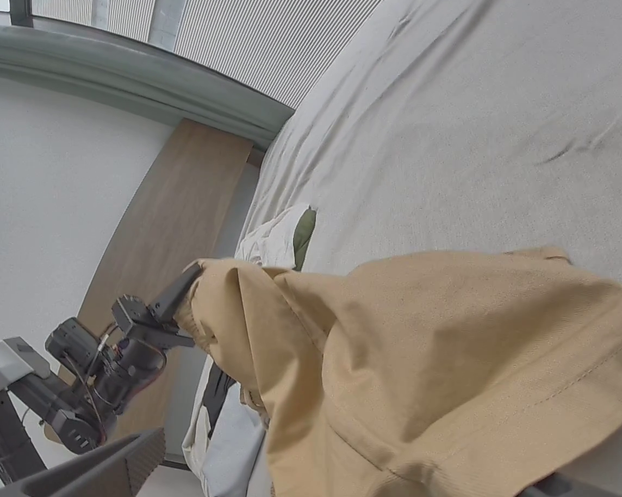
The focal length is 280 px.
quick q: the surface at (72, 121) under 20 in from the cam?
no
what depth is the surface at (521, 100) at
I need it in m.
0.206 m
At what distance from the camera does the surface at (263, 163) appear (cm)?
131.4 cm
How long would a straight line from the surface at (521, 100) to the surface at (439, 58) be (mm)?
189 mm
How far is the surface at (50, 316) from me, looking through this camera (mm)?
742 mm
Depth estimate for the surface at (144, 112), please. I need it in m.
1.264 m
